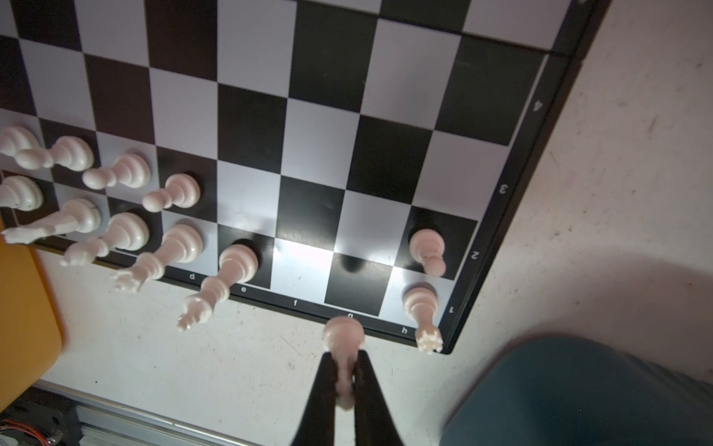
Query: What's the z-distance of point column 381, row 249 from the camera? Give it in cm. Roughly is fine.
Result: 13 centimetres
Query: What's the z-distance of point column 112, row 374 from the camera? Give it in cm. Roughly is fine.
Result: 21 centimetres
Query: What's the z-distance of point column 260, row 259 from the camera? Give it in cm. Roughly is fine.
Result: 13 centimetres
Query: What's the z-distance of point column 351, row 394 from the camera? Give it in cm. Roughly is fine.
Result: 8 centimetres
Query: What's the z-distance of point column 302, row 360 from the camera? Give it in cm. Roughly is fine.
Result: 18 centimetres
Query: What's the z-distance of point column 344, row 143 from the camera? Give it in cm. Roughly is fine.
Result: 11 centimetres
